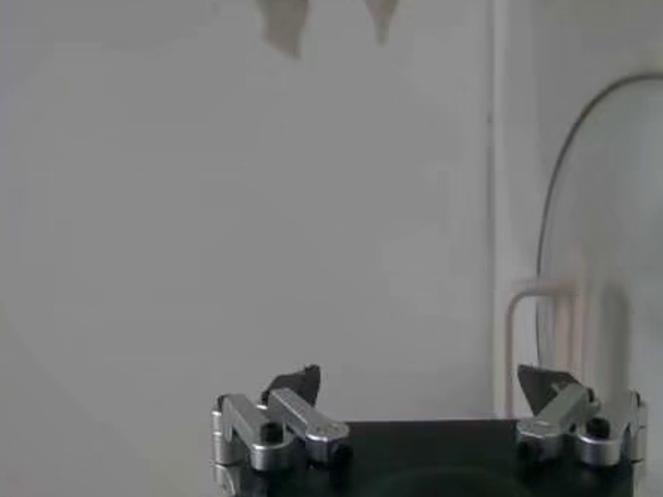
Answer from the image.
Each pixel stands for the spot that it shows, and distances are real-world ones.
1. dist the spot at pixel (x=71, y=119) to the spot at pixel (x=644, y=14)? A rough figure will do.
61 centimetres
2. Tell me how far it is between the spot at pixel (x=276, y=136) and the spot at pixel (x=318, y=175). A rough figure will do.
7 centimetres
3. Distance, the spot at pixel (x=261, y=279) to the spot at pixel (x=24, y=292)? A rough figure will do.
30 centimetres
